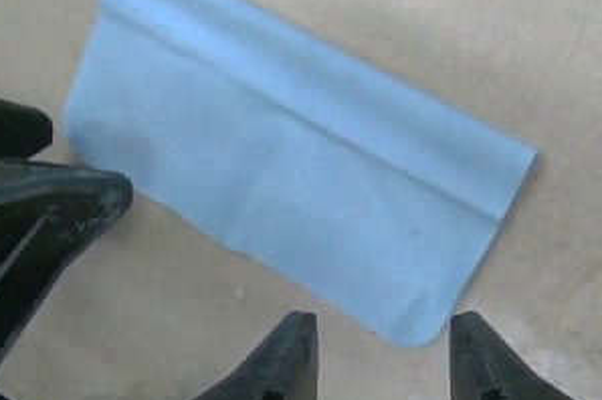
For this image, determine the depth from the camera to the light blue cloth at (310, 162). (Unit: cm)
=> 22.7 centimeters
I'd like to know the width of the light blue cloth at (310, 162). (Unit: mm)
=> 67 millimeters
